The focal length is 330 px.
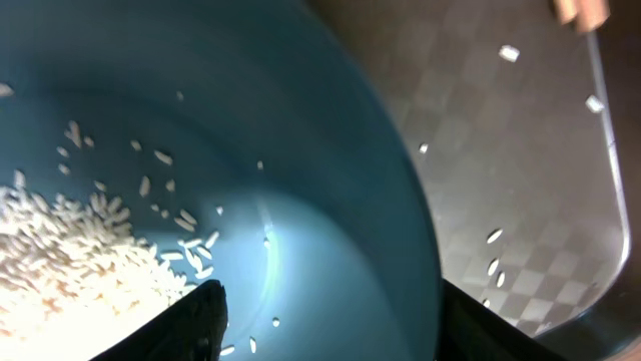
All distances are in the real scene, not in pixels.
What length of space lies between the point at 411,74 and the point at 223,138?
66 millimetres

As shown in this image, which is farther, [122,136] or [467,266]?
[467,266]

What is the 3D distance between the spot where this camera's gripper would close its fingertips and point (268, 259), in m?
0.030

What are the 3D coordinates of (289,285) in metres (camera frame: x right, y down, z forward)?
(-0.012, 0.038, 0.118)

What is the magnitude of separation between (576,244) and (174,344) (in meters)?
0.157

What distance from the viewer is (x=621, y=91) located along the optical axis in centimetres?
11.5

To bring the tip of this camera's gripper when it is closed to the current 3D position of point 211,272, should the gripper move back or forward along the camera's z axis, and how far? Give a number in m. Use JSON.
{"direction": "forward", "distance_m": 0.021}

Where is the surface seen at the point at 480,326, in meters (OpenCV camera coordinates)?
(0.032, 0.030, 0.066)

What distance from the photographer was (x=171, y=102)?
0.101 metres

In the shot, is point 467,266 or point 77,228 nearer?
point 77,228

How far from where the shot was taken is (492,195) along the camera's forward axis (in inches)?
4.99

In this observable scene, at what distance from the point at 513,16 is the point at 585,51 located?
0.031 m

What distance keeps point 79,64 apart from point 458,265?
15.1 cm

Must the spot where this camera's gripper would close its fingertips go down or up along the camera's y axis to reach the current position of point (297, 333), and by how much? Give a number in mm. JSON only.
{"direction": "down", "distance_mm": 23}

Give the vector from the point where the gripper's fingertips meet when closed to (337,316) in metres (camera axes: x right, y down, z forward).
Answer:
(0.006, 0.012, 0.015)

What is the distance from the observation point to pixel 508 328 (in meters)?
0.064

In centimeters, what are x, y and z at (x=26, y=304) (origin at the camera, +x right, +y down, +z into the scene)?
(-9.7, 4.0, 10.6)

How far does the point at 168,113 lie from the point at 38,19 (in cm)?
4.0

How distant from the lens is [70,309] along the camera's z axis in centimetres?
11.0

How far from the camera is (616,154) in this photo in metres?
0.126

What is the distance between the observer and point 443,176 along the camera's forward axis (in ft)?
0.401

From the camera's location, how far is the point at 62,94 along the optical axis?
0.096 meters

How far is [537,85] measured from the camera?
115mm

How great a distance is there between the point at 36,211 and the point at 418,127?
5.01 inches
